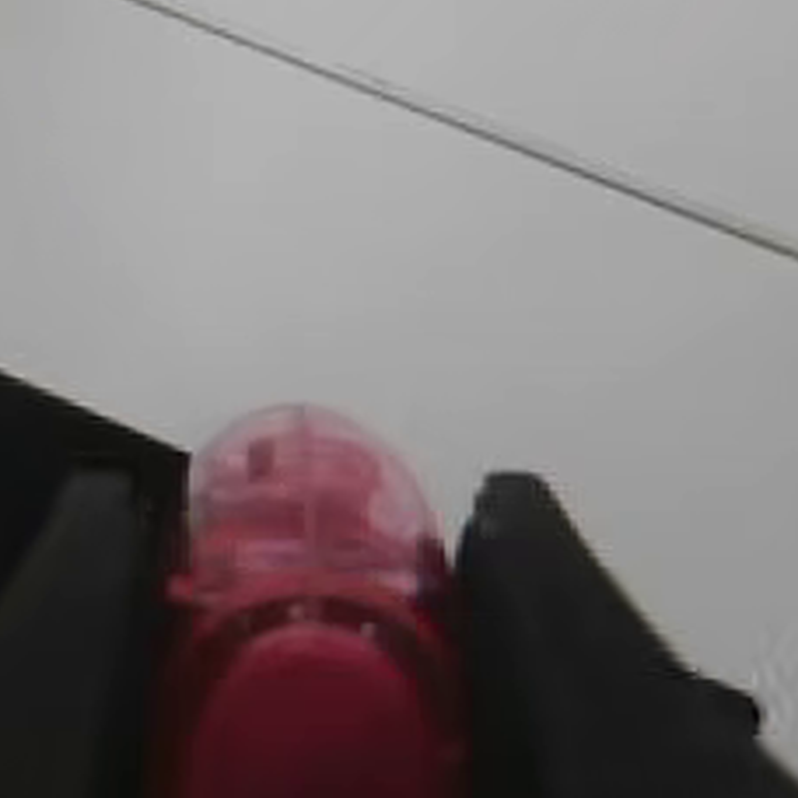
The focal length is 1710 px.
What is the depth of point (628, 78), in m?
0.295
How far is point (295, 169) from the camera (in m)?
0.279
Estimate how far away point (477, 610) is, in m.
0.098
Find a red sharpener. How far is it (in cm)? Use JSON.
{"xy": [299, 796], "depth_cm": 9.8}
